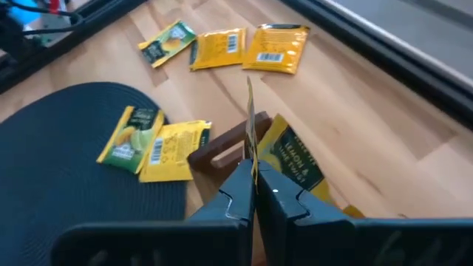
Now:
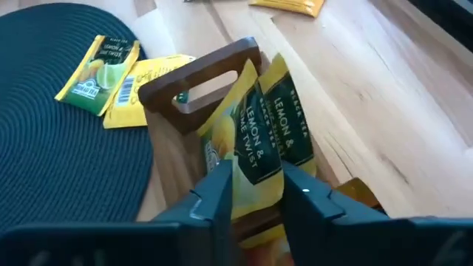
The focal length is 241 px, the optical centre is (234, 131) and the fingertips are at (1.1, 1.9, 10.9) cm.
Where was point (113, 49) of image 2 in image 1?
[142, 118]
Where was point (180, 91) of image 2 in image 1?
[216, 154]
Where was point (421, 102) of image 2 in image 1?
[381, 130]
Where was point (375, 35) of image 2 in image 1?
[341, 84]
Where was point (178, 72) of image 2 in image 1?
[215, 141]
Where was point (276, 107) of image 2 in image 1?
[288, 149]
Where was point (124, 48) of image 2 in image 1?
[151, 116]
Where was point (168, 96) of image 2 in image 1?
[208, 159]
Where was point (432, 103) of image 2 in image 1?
[388, 129]
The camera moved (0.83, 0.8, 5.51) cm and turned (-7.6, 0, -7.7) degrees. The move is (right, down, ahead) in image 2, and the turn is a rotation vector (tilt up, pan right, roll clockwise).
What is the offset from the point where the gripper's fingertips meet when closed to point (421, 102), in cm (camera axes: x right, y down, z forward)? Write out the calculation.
Same point in image 1: (381, 130)
Lens distortion: small
With the camera's turn undone = (381, 130) rotated by (7.6, 0, 7.7) degrees = (383, 118)
Shift in x = 383 - 421 = -38 px
Pixels from centre = 383 - 234 = 149 px
Depth = (focal length * move right - pixels from centre * move ahead) / shift = (241 * 0.83 - 149 * 5.51) / (-38) = (200.03 - 820.99) / (-38) = -620.96 / (-38) = 16.3 cm
Right of the camera ≈ 12.9 cm
Down from the camera ≈ -2.0 cm
From the fingertips = (right, down, depth) - fingertips = (12.9, -2.0, 16.3) - (1.1, 1.9, 10.9) = (11.8, -3.9, 5.4) cm
Would closing now pinch that exact spot? no
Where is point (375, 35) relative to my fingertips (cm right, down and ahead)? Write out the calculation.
Same point in image 1: (341, 84)
Lens distortion: small
With the camera's turn undone = (341, 84) rotated by (7.6, 0, 7.7) degrees = (352, 65)
Shift in y = 65 - 35 = 30 px
Pixels from centre = 65 - 131 = -66 px
Depth = (focal length * move down - pixels from centre * move ahead) / shift = (241 * 0.8 - (-66) * 5.51) / 30 = (192.8 - (-363.66)) / 30 = 556.46 / 30 = 18.5 cm
Right of the camera ≈ 11.0 cm
Down from the camera ≈ -7.5 cm
From the fingertips = (right, down, depth) - fingertips = (11.0, -7.5, 18.5) - (1.1, 1.9, 10.9) = (9.9, -9.4, 7.6) cm
Would closing now pinch that exact spot? no
